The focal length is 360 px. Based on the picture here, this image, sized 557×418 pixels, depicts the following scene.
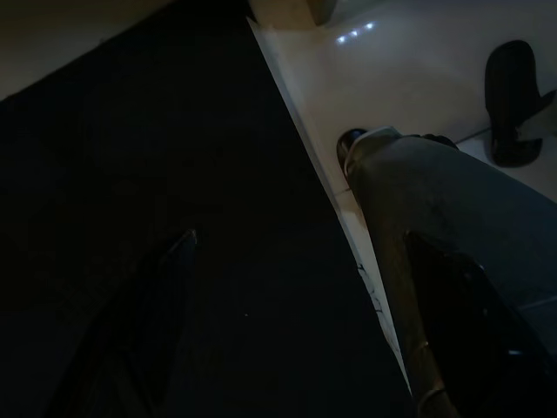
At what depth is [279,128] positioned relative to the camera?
1.917 ft

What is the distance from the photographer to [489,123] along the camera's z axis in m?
0.577

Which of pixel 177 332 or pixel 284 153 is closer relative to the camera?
pixel 177 332

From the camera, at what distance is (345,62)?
0.567 metres

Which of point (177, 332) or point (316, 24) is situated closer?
point (177, 332)

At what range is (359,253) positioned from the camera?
62.6 cm

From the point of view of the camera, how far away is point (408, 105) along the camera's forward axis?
578 millimetres

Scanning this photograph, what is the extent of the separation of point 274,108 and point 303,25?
135 mm

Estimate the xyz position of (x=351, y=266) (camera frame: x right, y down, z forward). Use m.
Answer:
(0.122, 0.107, 0.629)

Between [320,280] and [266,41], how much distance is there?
1.360 ft

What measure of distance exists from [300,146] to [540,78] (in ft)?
1.273

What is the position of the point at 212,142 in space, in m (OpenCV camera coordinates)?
(-0.118, -0.108, 0.598)

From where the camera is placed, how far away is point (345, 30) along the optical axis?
558mm

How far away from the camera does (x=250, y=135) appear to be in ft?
1.931

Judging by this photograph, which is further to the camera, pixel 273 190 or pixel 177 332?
pixel 273 190

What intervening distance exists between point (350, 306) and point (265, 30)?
493mm

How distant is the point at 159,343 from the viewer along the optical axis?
80 mm
